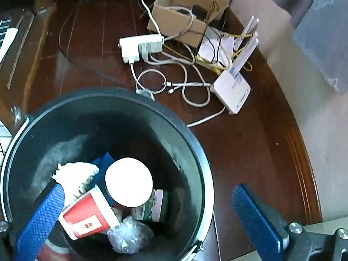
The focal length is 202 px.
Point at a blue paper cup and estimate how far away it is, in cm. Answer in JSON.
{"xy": [128, 183], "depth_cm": 29.0}
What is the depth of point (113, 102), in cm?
25.8
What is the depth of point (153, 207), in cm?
29.5
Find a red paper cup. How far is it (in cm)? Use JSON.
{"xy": [87, 219], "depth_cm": 26.7}
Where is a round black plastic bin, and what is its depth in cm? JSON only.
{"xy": [191, 149], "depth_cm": 23.1}
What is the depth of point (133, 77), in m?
0.570
